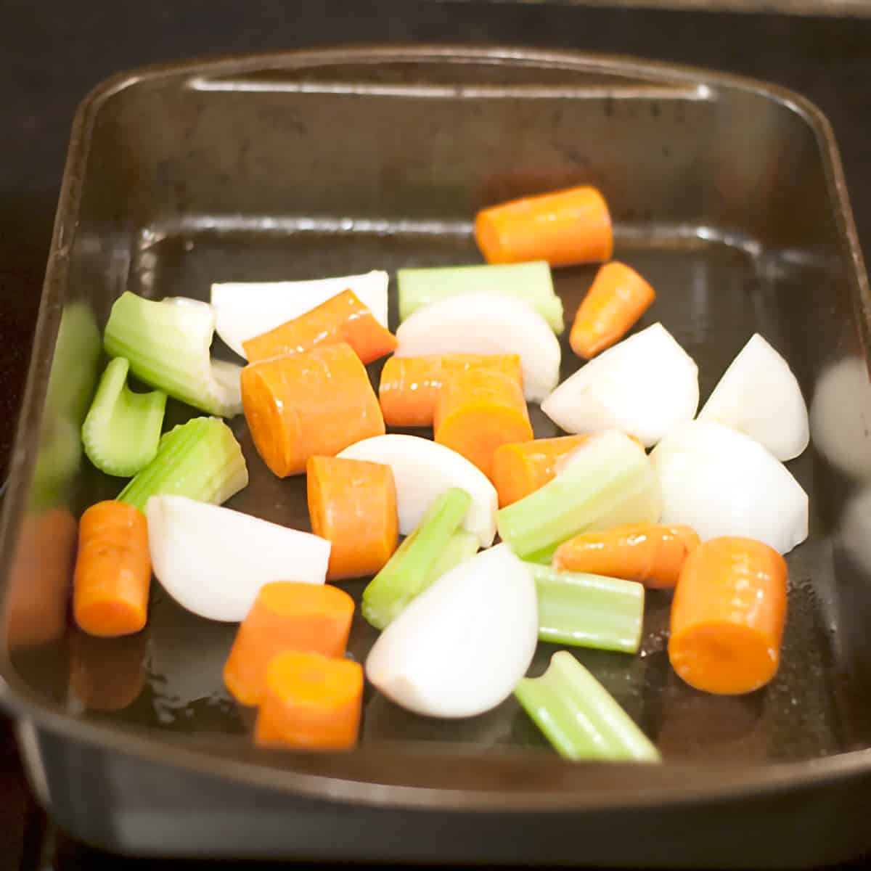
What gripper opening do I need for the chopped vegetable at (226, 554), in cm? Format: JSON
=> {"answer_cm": 3.6}
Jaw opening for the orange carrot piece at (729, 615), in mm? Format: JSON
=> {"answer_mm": 36}
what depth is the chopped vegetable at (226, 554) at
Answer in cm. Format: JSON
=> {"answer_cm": 58.5}
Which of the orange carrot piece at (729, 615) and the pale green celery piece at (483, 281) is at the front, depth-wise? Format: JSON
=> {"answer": "orange carrot piece"}
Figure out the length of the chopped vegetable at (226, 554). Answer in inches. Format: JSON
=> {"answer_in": 2.3}
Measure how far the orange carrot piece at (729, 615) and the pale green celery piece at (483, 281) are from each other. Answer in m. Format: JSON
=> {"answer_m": 0.195}
